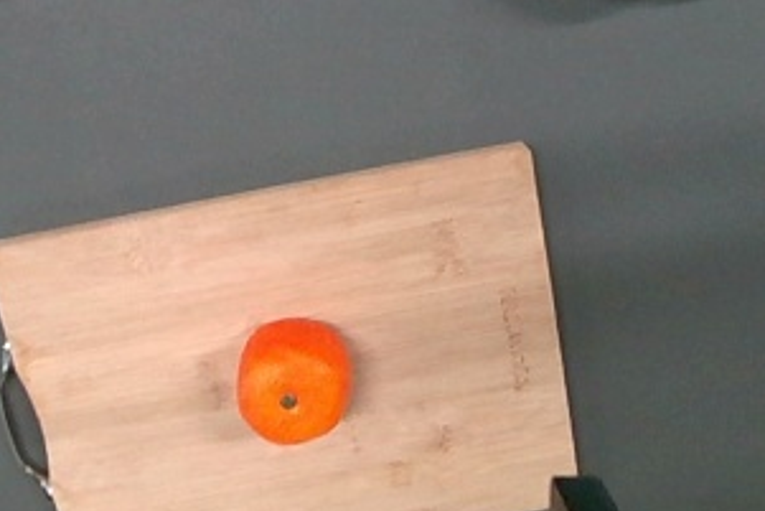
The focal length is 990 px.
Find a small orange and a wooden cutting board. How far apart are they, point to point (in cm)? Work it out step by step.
Small orange: at (296, 380), depth ≈ 54.8 cm
Wooden cutting board: at (143, 364), depth ≈ 60.3 cm
Difference in the image plane ≈ 9.5 cm
Depth difference = 60.3 − 54.8 = 5.5 cm
Total distance = √(difference in the image plane² + depth difference²) = √(9.5² + 5.5²) = 11.0 cm
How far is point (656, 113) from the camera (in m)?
0.585
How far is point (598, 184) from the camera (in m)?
0.595
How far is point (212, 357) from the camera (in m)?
0.602
